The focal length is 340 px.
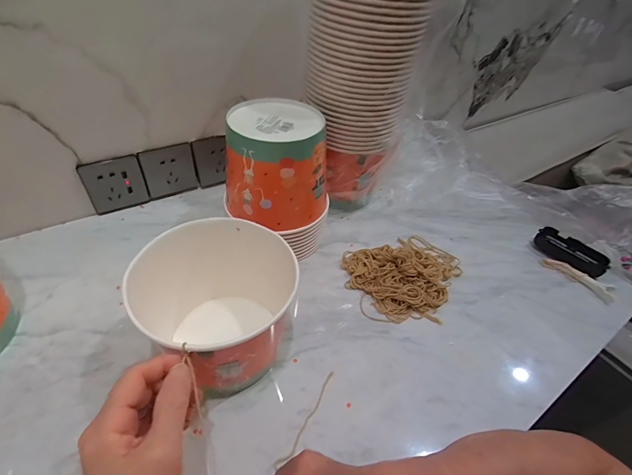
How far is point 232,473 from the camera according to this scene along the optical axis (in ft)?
1.075

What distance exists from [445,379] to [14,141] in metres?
0.638

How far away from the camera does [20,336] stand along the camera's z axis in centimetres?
40.5

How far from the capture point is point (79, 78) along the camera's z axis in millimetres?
447

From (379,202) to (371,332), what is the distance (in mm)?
287

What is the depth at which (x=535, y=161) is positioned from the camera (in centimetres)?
123.3

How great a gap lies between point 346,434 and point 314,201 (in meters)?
0.290

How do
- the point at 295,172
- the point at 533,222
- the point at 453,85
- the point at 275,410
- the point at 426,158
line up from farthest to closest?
the point at 453,85 → the point at 426,158 → the point at 533,222 → the point at 295,172 → the point at 275,410

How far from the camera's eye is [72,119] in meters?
0.469

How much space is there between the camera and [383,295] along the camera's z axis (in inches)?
19.05

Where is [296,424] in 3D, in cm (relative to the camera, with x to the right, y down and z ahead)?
(-2.1, 20.3, 36.6)

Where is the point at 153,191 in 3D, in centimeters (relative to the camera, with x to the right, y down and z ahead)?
(-28.5, -8.1, 59.2)

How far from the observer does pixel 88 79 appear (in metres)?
0.454

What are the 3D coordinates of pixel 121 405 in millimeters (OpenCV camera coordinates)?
(-137, 118, 237)

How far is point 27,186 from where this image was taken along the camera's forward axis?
49.1cm

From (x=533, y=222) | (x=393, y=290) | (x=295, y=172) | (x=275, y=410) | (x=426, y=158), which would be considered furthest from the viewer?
(x=426, y=158)

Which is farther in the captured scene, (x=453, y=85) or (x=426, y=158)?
(x=453, y=85)

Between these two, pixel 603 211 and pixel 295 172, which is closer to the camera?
pixel 295 172

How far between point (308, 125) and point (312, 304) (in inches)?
9.75

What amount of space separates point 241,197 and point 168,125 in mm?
203

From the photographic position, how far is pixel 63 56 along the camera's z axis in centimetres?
42.5

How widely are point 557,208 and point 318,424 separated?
0.573m
